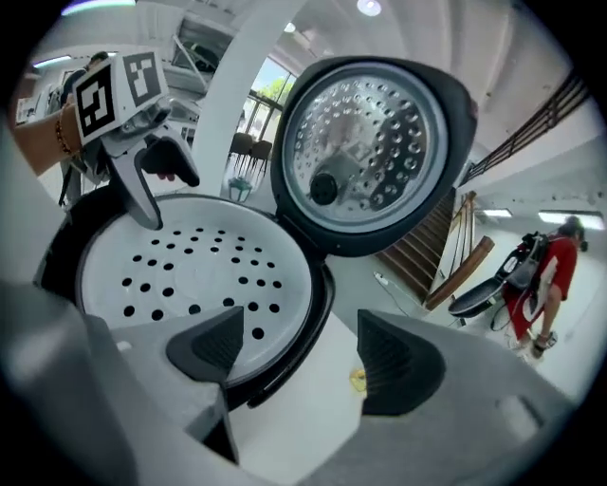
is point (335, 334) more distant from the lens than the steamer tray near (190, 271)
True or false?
True.
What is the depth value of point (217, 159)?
Around 92 centimeters.
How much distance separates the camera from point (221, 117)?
Around 74 centimeters.
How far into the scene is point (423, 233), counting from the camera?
Around 225 centimeters.
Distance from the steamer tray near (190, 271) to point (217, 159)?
Around 114 centimeters.
